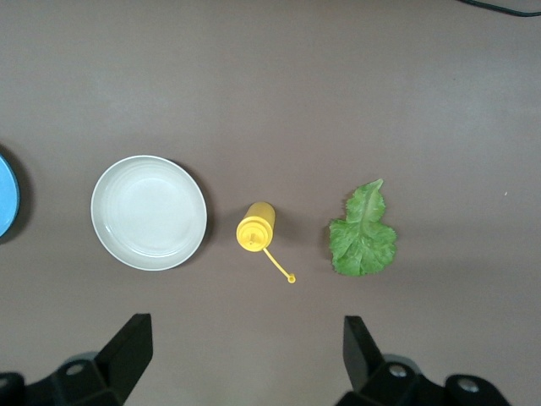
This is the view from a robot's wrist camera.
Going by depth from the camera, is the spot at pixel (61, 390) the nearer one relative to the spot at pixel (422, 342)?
Yes.
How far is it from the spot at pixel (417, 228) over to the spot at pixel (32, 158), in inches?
~26.7 inches.
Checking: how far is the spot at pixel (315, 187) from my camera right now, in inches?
~21.8 inches.
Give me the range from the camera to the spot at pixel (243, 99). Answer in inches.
~21.0 inches.
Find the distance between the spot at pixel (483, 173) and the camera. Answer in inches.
~21.2 inches.
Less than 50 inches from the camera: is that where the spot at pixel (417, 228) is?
Yes.
